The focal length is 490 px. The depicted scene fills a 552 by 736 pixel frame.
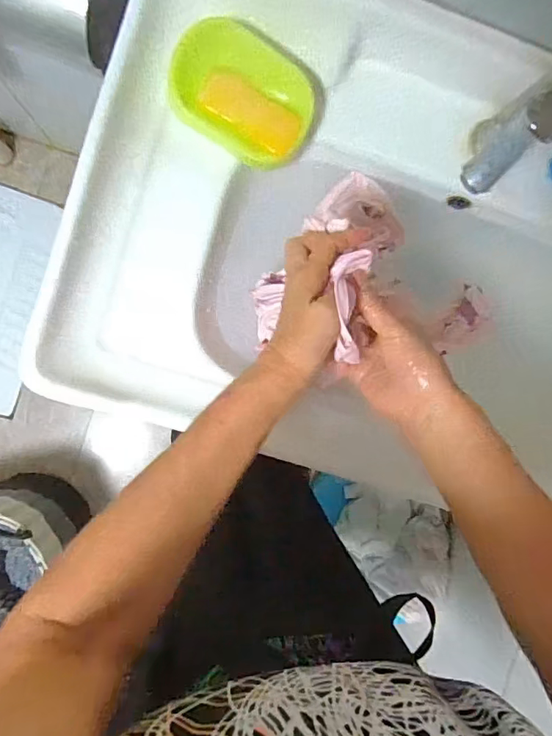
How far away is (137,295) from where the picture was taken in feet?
1.756

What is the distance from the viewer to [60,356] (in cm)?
49.0

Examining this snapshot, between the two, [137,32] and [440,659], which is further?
[440,659]

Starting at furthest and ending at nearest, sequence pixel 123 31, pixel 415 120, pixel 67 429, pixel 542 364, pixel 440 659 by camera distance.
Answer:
pixel 67 429
pixel 440 659
pixel 542 364
pixel 415 120
pixel 123 31

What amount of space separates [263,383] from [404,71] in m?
0.413

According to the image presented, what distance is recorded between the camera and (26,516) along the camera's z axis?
106.6 centimetres

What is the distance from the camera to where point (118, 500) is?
325 mm

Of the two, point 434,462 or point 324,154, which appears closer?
point 434,462

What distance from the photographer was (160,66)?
0.506 metres

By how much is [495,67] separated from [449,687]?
57.9 cm

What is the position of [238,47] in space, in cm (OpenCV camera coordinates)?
(-3.7, -31.3, 47.9)

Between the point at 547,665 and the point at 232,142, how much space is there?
0.524m

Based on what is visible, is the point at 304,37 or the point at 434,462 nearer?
the point at 434,462

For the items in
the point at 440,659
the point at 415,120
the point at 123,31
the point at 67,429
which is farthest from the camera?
the point at 67,429

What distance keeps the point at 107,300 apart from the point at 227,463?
259mm

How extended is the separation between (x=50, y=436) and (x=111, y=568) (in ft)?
3.883

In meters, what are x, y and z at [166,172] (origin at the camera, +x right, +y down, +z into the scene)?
(-0.121, -0.216, 0.541)

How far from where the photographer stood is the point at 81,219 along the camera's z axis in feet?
1.600

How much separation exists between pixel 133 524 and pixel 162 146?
0.404 m

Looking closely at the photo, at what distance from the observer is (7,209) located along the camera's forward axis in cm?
134.2

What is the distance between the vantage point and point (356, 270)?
0.393 m

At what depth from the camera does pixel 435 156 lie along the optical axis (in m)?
0.578

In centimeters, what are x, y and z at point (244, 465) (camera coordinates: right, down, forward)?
(-2.3, 7.2, 36.3)
